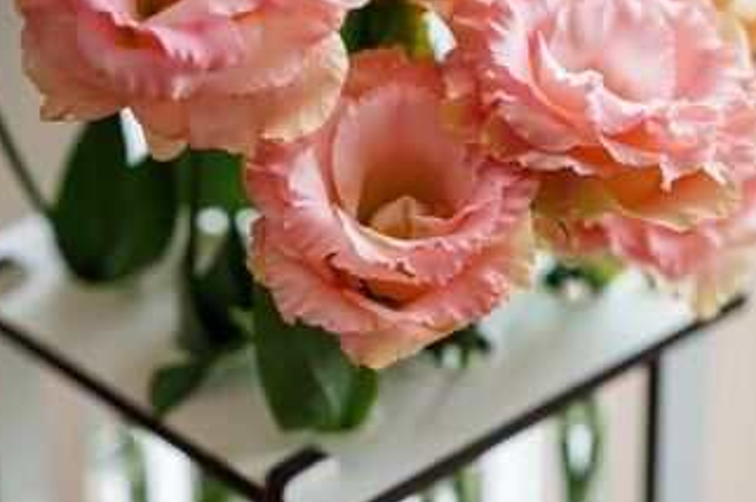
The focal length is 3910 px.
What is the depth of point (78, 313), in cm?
80.8
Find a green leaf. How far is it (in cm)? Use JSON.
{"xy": [111, 207], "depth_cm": 79.7}
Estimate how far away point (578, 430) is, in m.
0.823
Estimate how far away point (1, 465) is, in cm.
83.6
